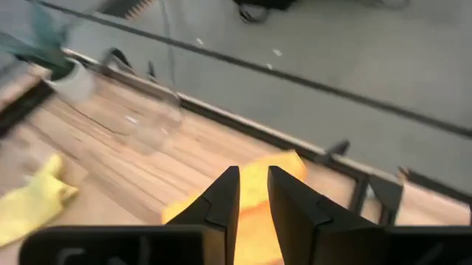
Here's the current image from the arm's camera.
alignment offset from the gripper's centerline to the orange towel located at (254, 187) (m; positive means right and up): (0.026, -0.210)
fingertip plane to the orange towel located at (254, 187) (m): 0.310
